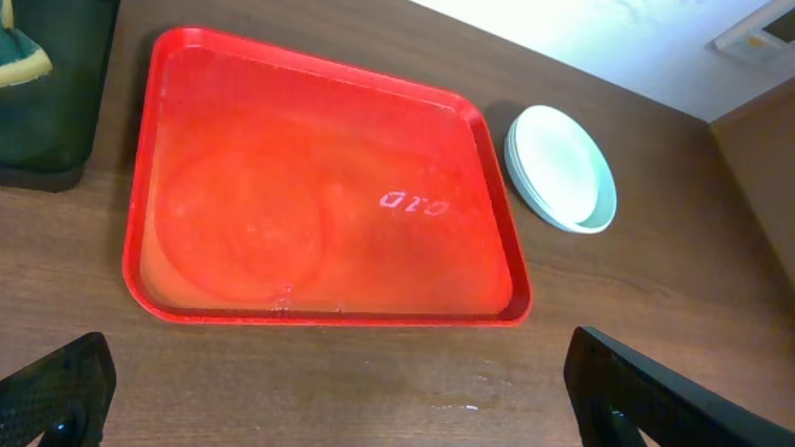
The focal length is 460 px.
> how far sideways is the black tray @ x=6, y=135 from the tool tip
A) 26.4 cm to the right
B) 26.4 cm to the left
B
> if the hand moves 12 cm straight ahead, does it still fall short of the black tray
A) No
B) Yes
B
